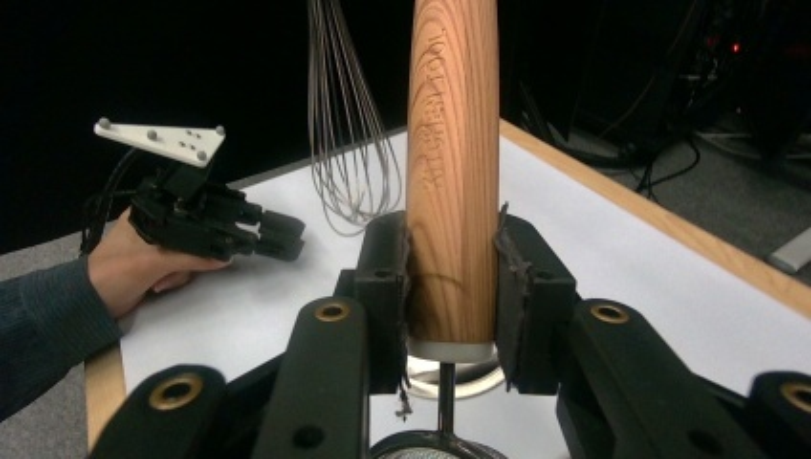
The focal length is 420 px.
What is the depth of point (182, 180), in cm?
32.3
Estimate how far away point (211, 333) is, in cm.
35.9
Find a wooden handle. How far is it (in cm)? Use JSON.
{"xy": [452, 201], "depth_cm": 9.6}
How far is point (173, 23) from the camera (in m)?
1.071
